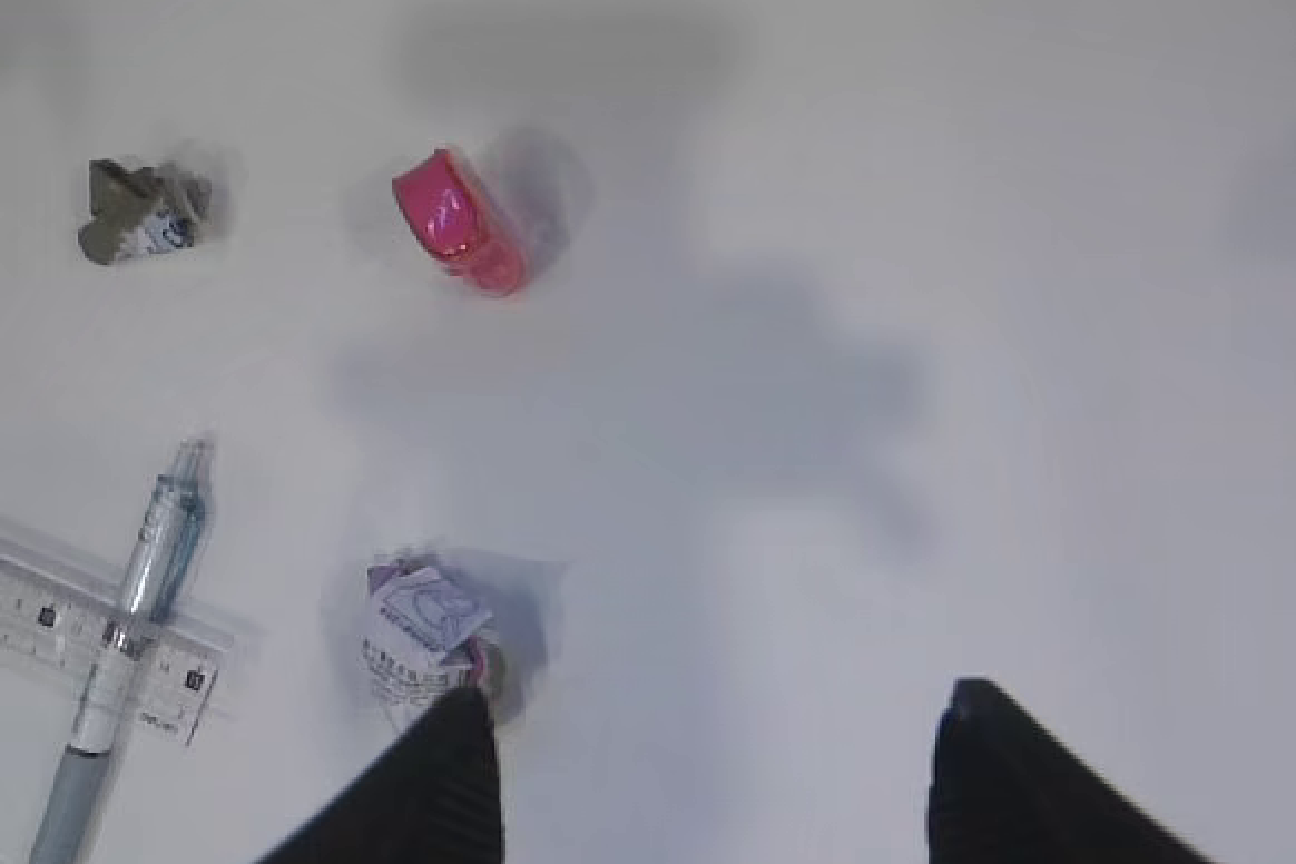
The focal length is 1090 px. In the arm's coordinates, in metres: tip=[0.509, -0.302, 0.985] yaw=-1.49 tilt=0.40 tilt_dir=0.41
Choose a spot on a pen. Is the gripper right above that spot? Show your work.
Pen: at (170, 528)
Where the gripper would land: (785, 538)
Error right in the image ~ -0.181 m
Error up in the image ~ 0.003 m
Image right, in the arm's axes = (cos(yaw), sin(yaw)) = (cos(-1.49), sin(-1.49)) = (0.081, -0.997)
Image up, in the arm's axes = (-sin(yaw), cos(yaw)) = (0.997, 0.081)
Move = error right * image right + error up * image up = -0.181 * (0.081, -0.997) + 0.003 * (0.997, 0.081) = (-0.012, 0.181) m
Target = tip + move = (0.509, -0.302) + (-0.012, 0.181) = (0.497, -0.121) m
Length of the move = sqrt((-0.012)**2 + 0.181**2) = 0.181 m
Lined up (within 0.02 m)? 0.181 >= 0.02, so no
